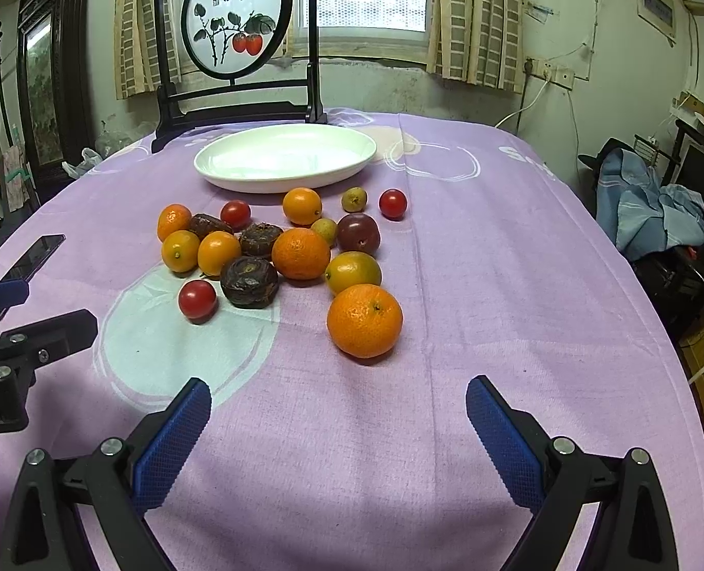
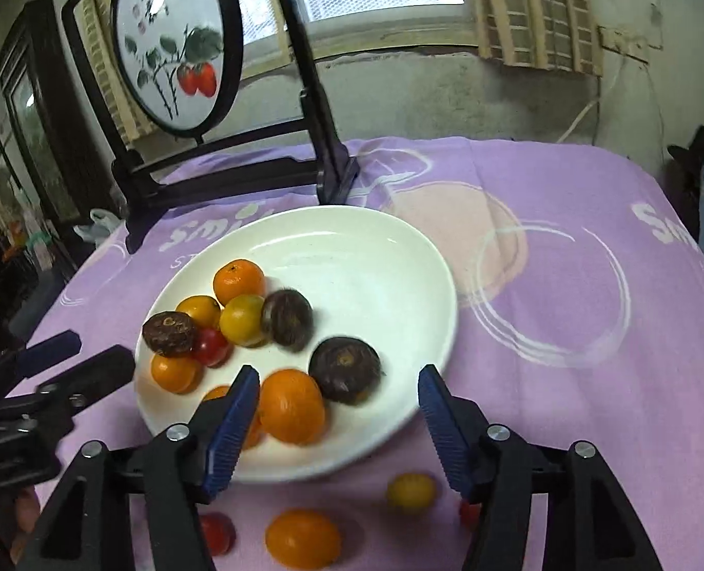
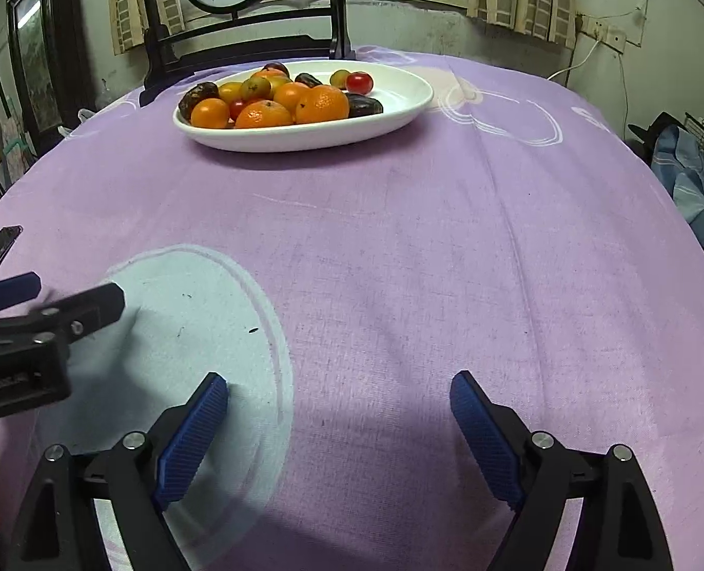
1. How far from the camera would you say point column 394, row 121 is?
~211 mm
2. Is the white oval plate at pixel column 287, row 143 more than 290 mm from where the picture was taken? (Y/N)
N
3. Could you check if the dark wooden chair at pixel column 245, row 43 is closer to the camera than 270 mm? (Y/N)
N
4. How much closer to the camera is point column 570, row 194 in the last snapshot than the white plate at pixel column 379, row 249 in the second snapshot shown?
73 mm
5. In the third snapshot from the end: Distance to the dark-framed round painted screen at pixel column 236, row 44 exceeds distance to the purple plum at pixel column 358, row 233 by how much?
~192 mm
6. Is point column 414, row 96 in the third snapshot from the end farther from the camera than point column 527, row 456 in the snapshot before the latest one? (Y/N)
Y
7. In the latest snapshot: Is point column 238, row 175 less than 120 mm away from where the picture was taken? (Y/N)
N
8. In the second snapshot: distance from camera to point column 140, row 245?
~434 mm
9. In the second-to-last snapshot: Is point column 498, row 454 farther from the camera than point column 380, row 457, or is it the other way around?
point column 380, row 457
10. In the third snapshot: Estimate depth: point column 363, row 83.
~290 mm
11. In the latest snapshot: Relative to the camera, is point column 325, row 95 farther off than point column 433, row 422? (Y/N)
Y
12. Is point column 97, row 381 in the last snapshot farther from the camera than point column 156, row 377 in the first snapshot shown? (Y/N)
N
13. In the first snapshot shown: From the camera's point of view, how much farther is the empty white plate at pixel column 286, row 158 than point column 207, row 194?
~79 mm
